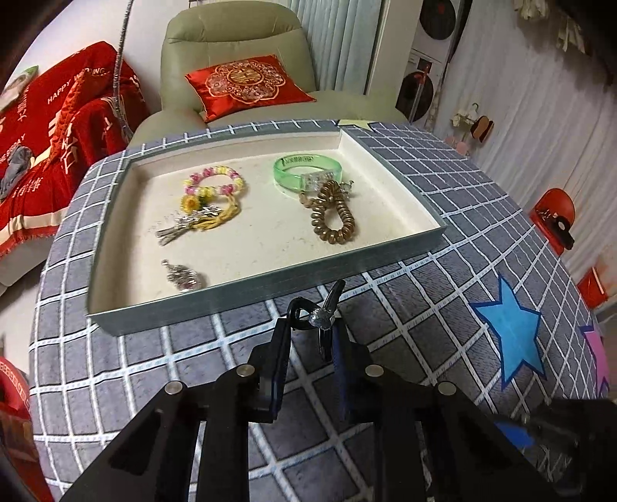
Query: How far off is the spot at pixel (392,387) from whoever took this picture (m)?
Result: 0.069m
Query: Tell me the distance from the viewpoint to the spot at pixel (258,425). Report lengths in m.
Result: 0.113m
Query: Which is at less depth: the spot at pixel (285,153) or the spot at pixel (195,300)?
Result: The spot at pixel (195,300)
